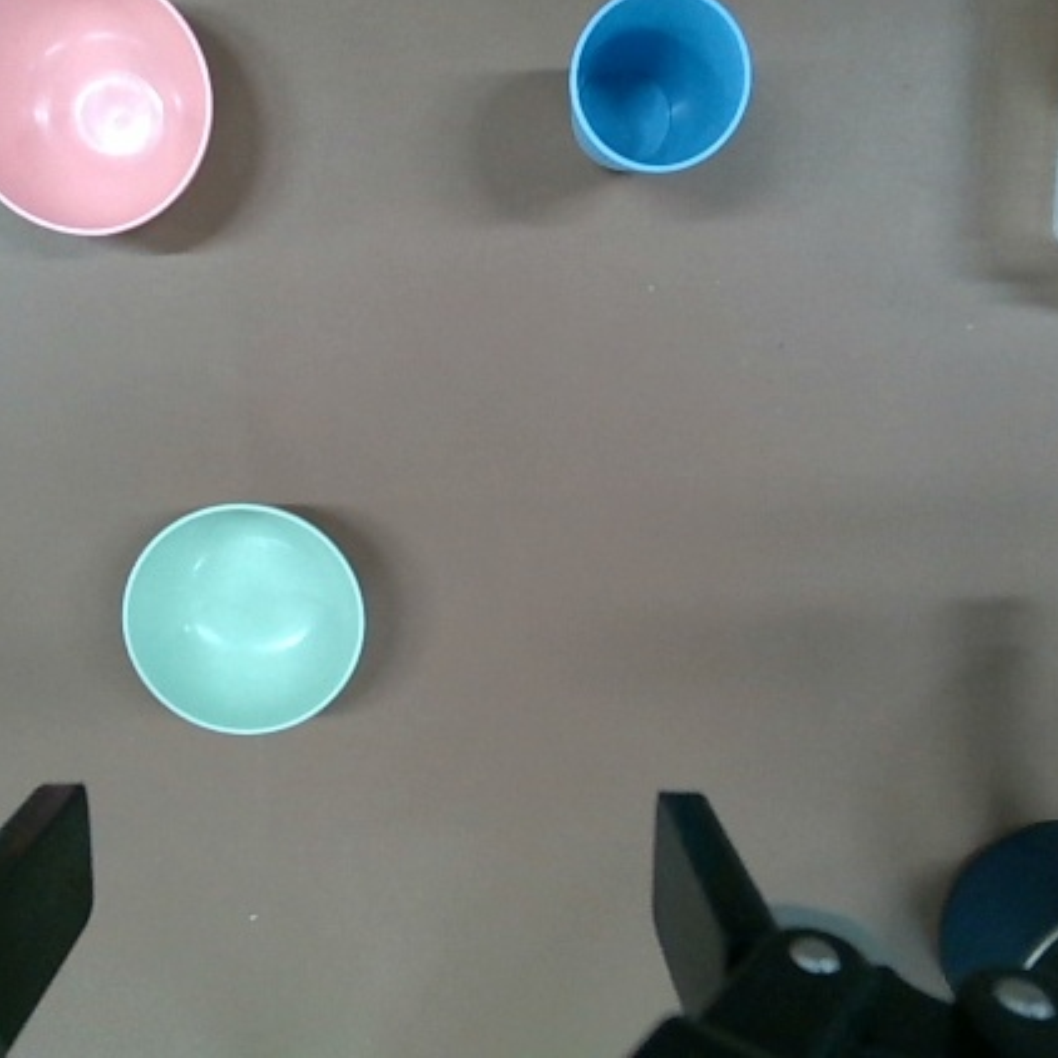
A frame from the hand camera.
(1) What would you say the width of the green bowl is?
Solution: roughly 13.6 centimeters
(2) Range to the green bowl?
Solution: roughly 59.1 centimeters
